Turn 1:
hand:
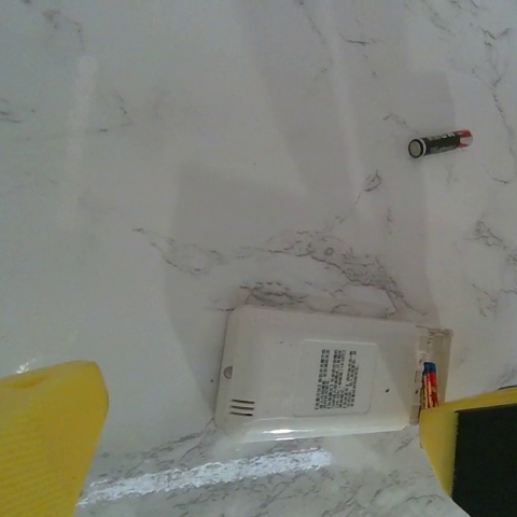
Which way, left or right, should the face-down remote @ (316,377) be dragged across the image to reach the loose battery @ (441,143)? right
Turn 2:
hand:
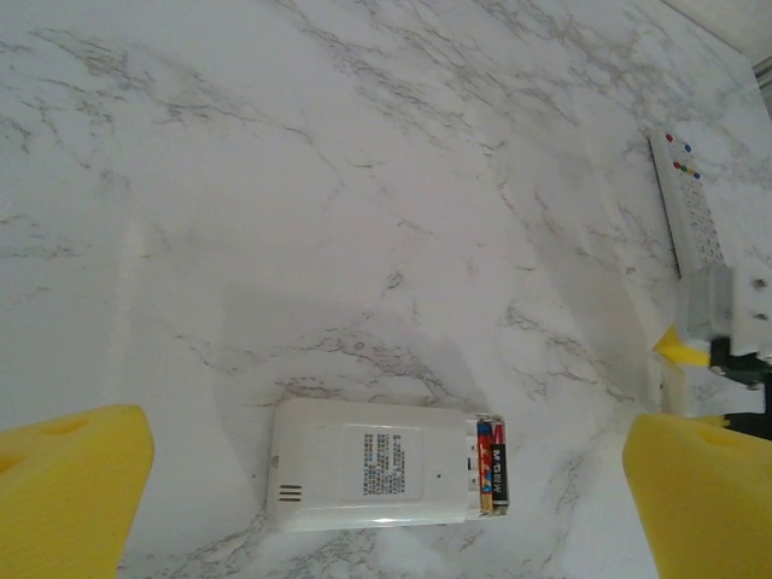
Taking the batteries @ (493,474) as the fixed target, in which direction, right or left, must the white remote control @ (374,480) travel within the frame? right
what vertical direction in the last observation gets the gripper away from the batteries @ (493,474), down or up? up
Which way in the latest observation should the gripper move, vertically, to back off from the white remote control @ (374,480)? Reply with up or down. up
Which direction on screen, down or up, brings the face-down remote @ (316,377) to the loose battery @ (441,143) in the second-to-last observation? up
